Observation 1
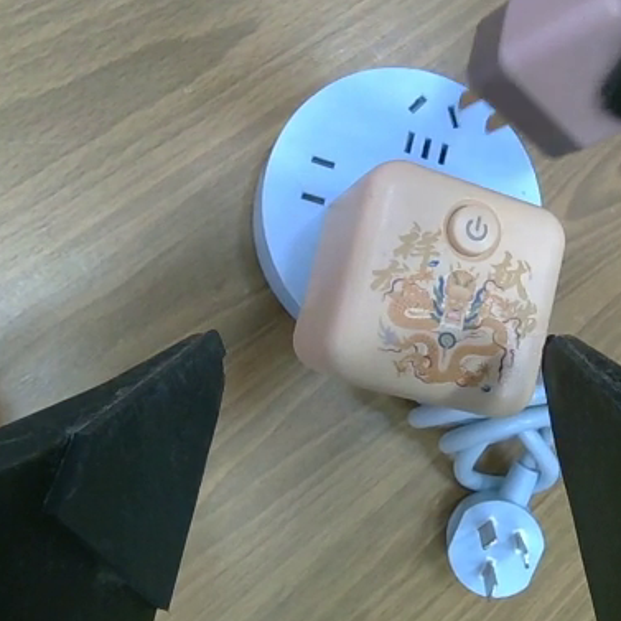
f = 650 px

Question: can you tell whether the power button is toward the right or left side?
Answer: right

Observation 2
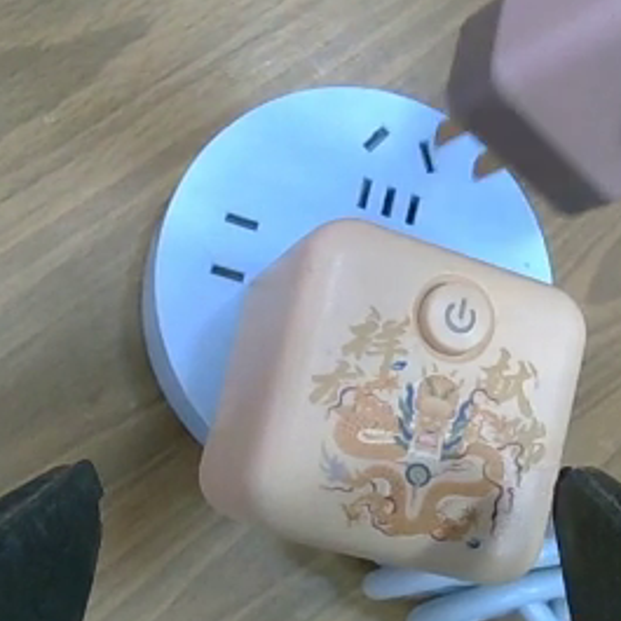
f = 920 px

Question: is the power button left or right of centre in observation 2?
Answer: right

